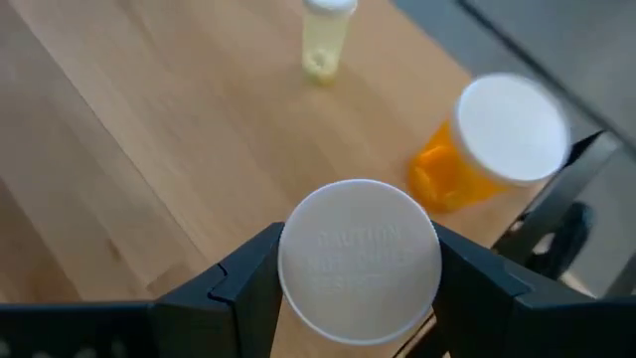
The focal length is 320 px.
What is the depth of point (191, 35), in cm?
19.6
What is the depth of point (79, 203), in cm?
29.7
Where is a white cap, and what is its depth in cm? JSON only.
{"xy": [511, 130], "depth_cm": 11.9}
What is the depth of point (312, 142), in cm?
18.3
